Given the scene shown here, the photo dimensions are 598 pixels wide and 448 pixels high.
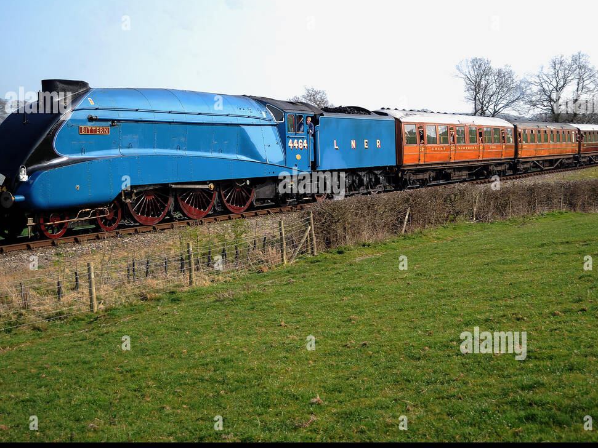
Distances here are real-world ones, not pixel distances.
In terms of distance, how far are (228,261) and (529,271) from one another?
8236 millimetres

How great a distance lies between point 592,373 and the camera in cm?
602

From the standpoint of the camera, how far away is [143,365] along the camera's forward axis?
8522 millimetres

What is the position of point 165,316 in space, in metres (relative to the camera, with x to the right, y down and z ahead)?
(-2.80, 1.95, 11.50)

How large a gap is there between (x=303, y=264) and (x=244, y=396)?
9028 millimetres

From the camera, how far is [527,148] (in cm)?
4012

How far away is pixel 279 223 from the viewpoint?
17367 mm

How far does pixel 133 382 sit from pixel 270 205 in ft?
55.7

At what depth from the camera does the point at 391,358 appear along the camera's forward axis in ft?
25.2

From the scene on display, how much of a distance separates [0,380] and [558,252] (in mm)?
12088

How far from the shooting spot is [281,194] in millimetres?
22908

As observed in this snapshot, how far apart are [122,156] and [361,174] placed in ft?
45.2

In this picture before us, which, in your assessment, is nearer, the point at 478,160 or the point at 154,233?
the point at 154,233

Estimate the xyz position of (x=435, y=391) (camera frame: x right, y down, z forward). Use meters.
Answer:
(1.61, 1.97, 6.39)

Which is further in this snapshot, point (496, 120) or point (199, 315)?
point (496, 120)

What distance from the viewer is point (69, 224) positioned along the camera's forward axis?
53.4 ft

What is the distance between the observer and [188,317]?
1127cm

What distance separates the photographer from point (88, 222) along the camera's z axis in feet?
55.3

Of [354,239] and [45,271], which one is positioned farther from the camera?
[354,239]

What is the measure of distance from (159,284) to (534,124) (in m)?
37.1
